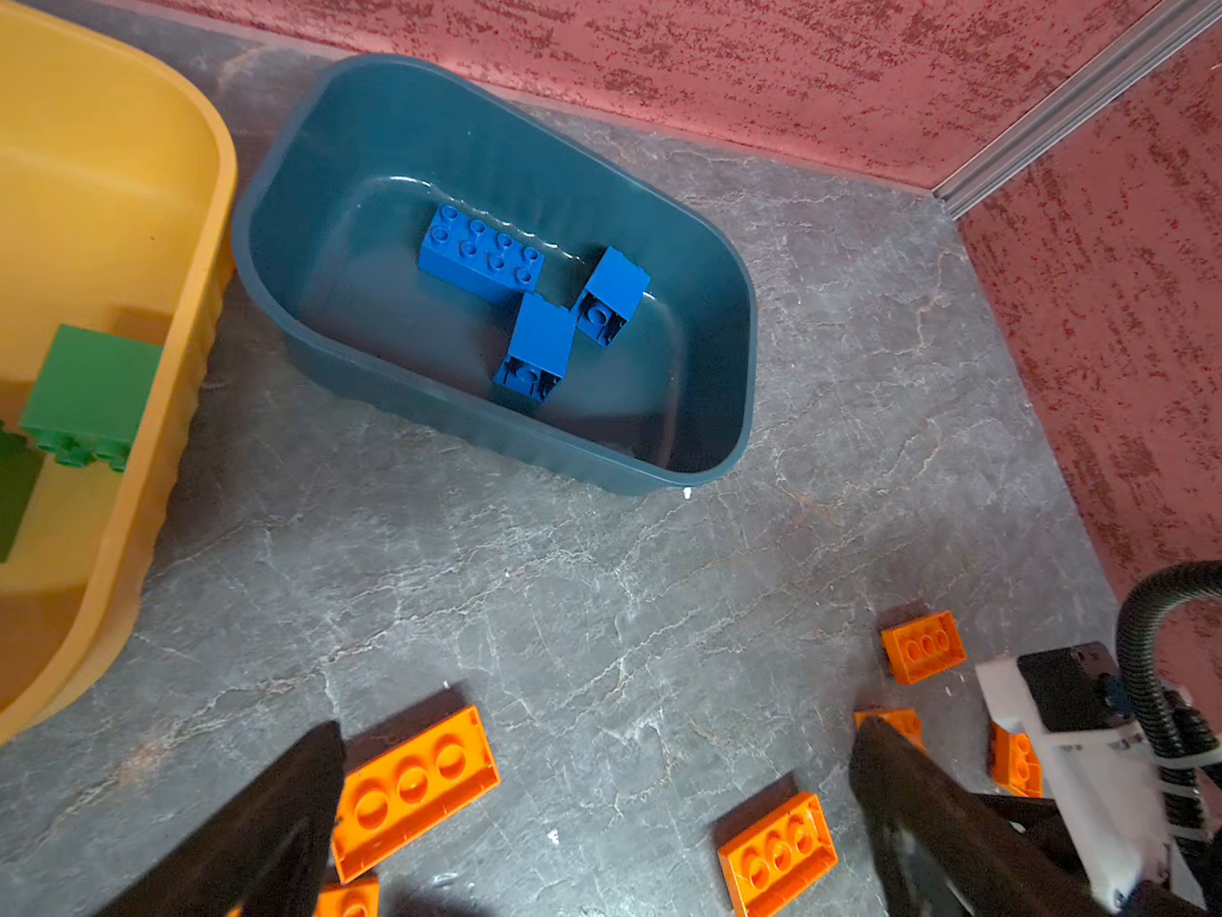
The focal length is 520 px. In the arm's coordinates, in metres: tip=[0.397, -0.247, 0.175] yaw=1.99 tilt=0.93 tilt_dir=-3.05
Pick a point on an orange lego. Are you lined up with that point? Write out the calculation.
Orange lego: pixel (407, 791)
Where the gripper would land if it went straight down: (452, 717)
Offset right in the picture ≈ -0.015 m
Offset up in the picture ≈ -0.025 m
Picture right, in the arm's axes = (cos(yaw), sin(yaw)) = (cos(1.99), sin(1.99)) = (-0.407, 0.913)
Picture up, in the arm's axes = (-sin(yaw), cos(yaw)) = (-0.913, -0.407)
Move = offset right × picture right + offset up × picture up = -0.015 × (-0.407, 0.913) + (-0.025) × (-0.913, -0.407) = (0.029, -0.004) m
Target = tip + move = (0.397, -0.247) + (0.029, -0.004) = (0.426, -0.251) m
Distance to move = √(0.029² + (-0.004)²) = 0.029 m
Lined up (within 0.02 m)? 0.029 ≥ 0.02, so no
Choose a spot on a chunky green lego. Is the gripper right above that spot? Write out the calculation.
Chunky green lego: pixel (92, 390)
Where the gripper would land if it went straight down: (452, 717)
Offset right in the picture ≈ -0.143 m
Offset up in the picture ≈ 0.104 m
Picture right, in the arm's axes = (cos(yaw), sin(yaw)) = (cos(1.99), sin(1.99)) = (-0.407, 0.913)
Picture up, in the arm's axes = (-sin(yaw), cos(yaw)) = (-0.913, -0.407)
Move = offset right × picture right + offset up × picture up = -0.143 × (-0.407, 0.913) + 0.104 × (-0.913, -0.407) = (-0.037, -0.173) m
Target = tip + move = (0.397, -0.247) + (-0.037, -0.173) = (0.360, -0.420) m
Distance to move = √((-0.037)² + (-0.173)²) = 0.177 m
Lined up (within 0.02 m)? 0.177 ≥ 0.02, so no
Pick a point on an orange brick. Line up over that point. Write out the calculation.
Orange brick: pixel (921, 644)
Where the gripper would land if it went straight down: (452, 717)
Offset right in the picture ≈ 0.306 m
Offset up in the picture ≈ 0.032 m
Picture right, in the arm's axes = (cos(yaw), sin(yaw)) = (cos(1.99), sin(1.99)) = (-0.407, 0.913)
Picture up, in the arm's axes = (-sin(yaw), cos(yaw)) = (-0.913, -0.407)
Move = offset right × picture right + offset up × picture up = 0.306 × (-0.407, 0.913) + 0.032 × (-0.913, -0.407) = (-0.154, 0.266) m
Target = tip + move = (0.397, -0.247) + (-0.154, 0.266) = (0.243, 0.019) m
Distance to move = √((-0.154)² + 0.266²) = 0.307 m
Lined up before the move (within 0.02 m)? 0.307 ≥ 0.02, so no
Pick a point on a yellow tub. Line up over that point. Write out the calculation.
Yellow tub: pixel (56, 160)
Where the gripper would land if it went straight down: (452, 717)
Offset right in the picture ≈ -0.194 m
Offset up in the picture ≈ 0.213 m
Picture right, in the arm's axes = (cos(yaw), sin(yaw)) = (cos(1.99), sin(1.99)) = (-0.407, 0.913)
Picture up, in the arm's axes = (-sin(yaw), cos(yaw)) = (-0.913, -0.407)
Move = offset right × picture right + offset up × picture up = -0.194 × (-0.407, 0.913) + 0.213 × (-0.913, -0.407) = (-0.116, -0.264) m
Target = tip + move = (0.397, -0.247) + (-0.116, -0.264) = (0.281, -0.511) m
Distance to move = √((-0.116)² + (-0.264)²) = 0.288 m
Lined up before the move (within 0.02 m)? 0.288 ≥ 0.02, so no
